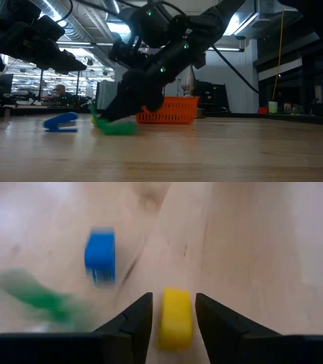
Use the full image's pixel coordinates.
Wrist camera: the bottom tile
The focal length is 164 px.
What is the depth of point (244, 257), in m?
0.148
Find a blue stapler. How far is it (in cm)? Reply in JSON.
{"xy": [100, 255], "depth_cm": 10.9}
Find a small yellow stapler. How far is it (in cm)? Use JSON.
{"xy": [175, 318], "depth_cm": 9.4}
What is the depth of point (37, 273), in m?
0.119
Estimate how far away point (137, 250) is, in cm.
13.8
